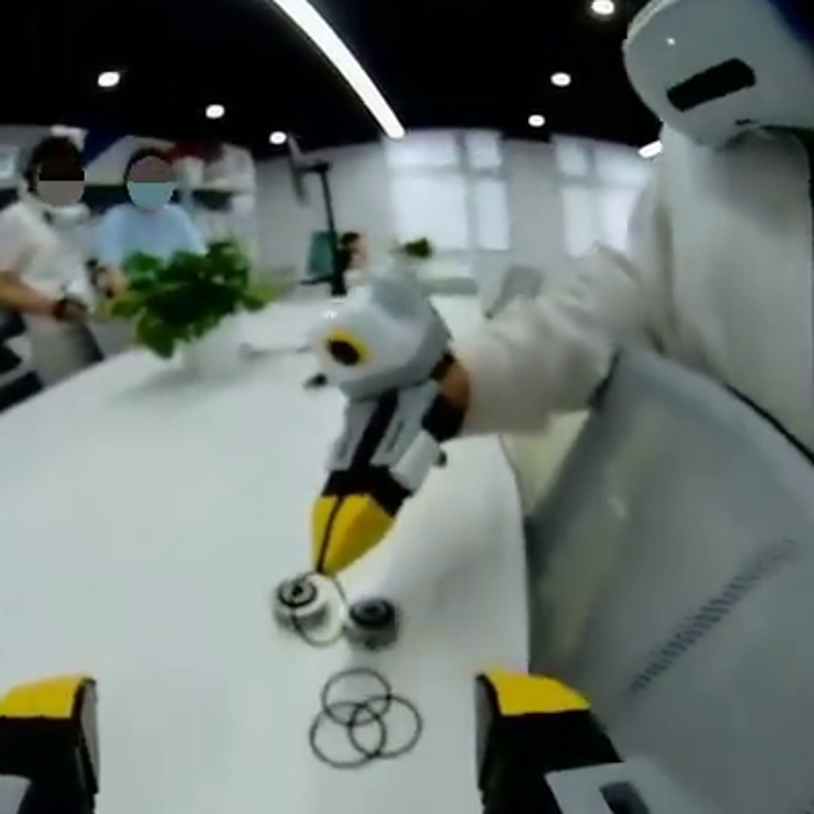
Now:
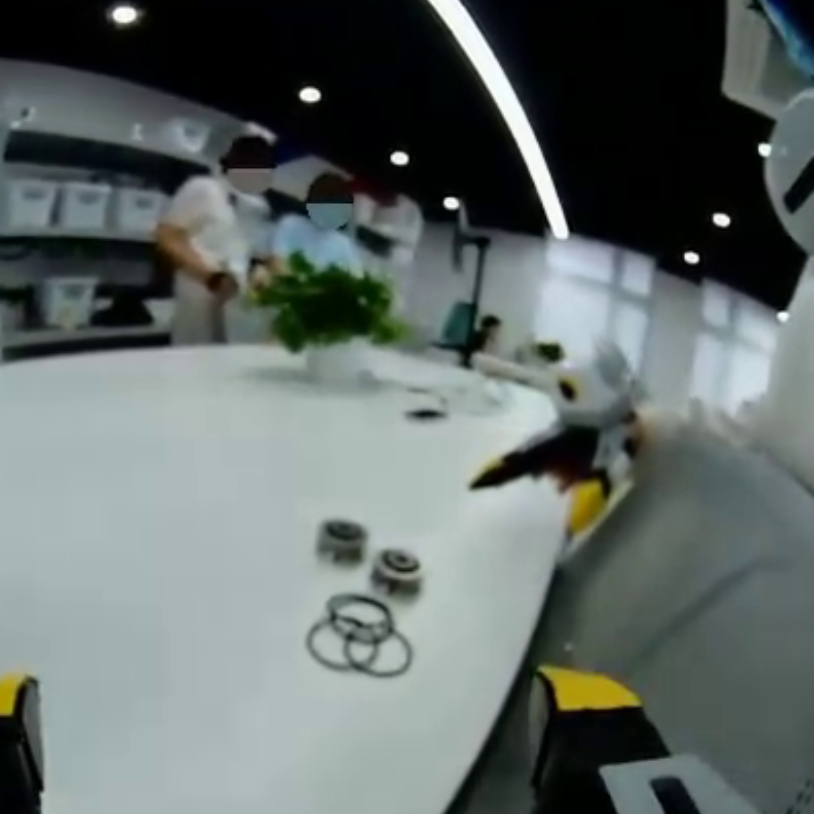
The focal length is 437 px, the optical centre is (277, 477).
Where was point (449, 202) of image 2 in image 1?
[275, 137]
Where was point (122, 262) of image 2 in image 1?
out of view
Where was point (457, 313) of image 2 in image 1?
[316, 245]
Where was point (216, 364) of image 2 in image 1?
[93, 392]
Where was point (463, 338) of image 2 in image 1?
[330, 267]
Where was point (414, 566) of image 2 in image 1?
[387, 614]
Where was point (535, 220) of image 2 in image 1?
[367, 128]
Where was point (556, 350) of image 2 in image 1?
[424, 246]
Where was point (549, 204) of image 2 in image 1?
[378, 109]
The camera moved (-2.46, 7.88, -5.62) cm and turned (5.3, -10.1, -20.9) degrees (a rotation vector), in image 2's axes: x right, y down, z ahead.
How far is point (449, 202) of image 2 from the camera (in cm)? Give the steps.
Match in image 1: (275, 137)
Lens distortion: too large to triangulate
Estimated depth ≈ 449.0 cm
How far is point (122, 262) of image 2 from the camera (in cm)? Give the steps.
Match in image 1: out of view, so can't triangulate
Estimated depth ≈ 263.4 cm
